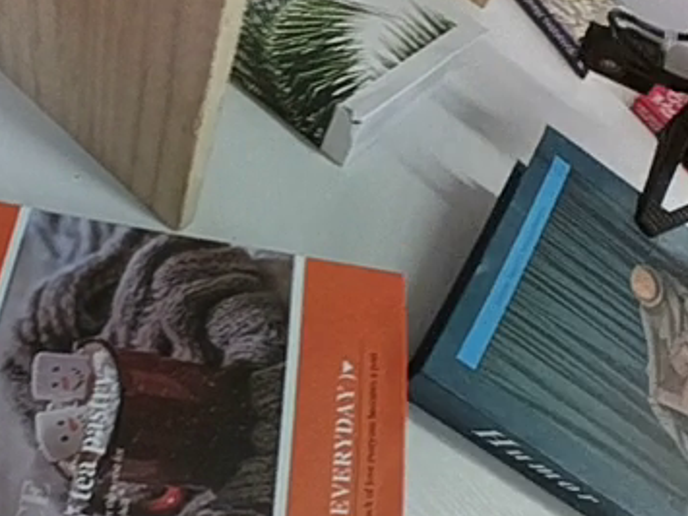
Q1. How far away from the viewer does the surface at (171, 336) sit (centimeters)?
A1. 27.2 centimeters

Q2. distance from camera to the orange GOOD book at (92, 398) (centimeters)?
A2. 24.7 centimeters

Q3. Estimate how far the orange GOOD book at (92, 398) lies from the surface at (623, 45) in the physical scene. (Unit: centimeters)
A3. 36.0 centimeters

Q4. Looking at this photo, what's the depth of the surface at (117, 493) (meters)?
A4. 0.233 meters

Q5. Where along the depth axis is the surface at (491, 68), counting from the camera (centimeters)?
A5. 52.5 centimeters

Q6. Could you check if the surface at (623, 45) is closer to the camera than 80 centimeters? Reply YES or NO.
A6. YES

